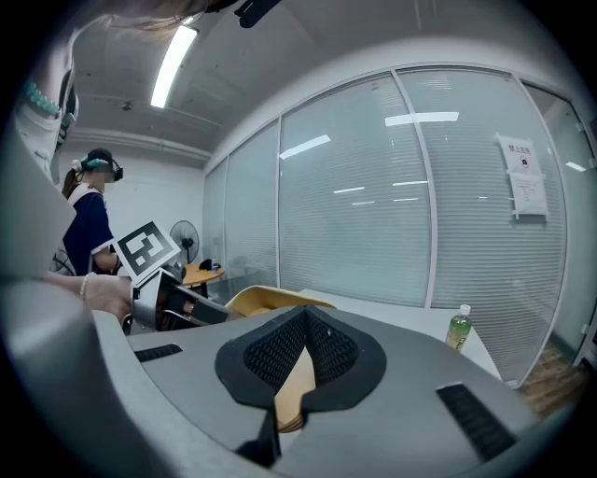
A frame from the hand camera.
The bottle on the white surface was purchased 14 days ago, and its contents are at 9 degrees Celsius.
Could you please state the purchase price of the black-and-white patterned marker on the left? The price of the marker cannot be determined from the photograph.
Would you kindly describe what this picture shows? The picture is a wide-angle view over a grey gripper with dark textured jaws, showing a room with frosted glass partitions, a bottle on a white surface, and a person in a dark top and cap on the left.
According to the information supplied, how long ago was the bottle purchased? 14 days ago
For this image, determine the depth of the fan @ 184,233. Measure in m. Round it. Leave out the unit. 2.0
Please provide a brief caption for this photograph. Gripper view of a glass-partitioned room
